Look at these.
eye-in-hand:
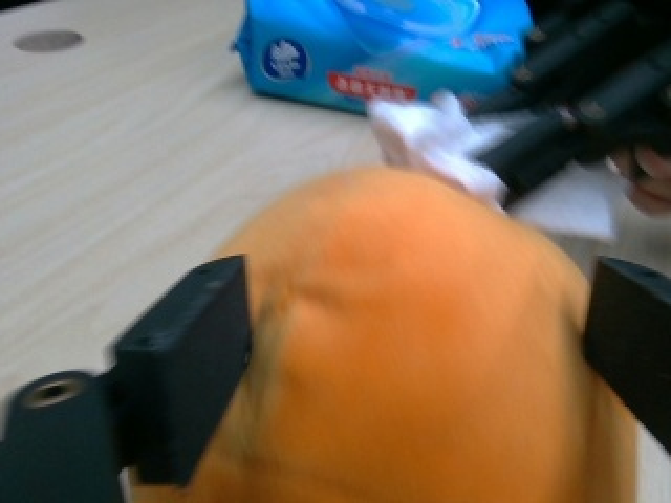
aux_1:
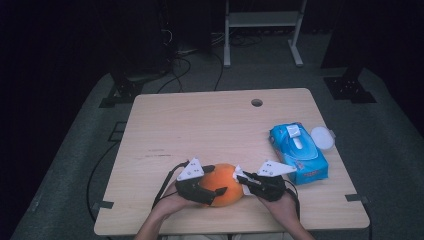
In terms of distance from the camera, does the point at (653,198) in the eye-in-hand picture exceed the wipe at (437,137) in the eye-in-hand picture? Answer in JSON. {"estimate": true}
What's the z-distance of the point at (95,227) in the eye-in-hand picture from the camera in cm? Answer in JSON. {"estimate_cm": 24.0}
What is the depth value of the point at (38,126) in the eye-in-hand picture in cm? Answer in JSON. {"estimate_cm": 30.5}
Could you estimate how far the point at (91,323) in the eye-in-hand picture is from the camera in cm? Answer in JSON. {"estimate_cm": 19.8}
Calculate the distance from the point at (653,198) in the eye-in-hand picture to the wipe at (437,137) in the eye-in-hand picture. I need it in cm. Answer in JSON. {"estimate_cm": 12.1}
